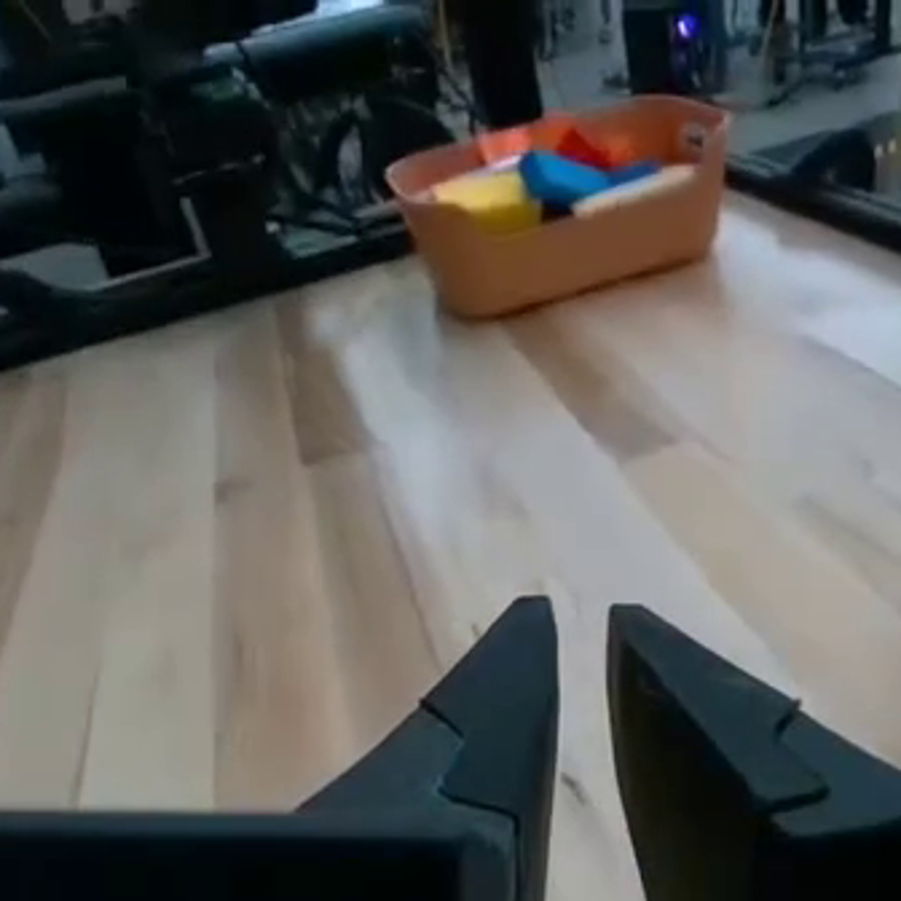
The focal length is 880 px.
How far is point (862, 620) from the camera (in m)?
0.271
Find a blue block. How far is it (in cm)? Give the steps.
Pixel: (559, 178)
Edges: (518, 168), (592, 192)
Apparent size = sqrt((592 - 518)^2 + (192 - 168)^2) = 78 px
Actual size ≈ 4.6 cm
Depth = focal length * actual size / apparent size = 880 * 4.6 / 78 = 51.9 cm
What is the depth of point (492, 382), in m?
0.464
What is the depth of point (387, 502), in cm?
38.3
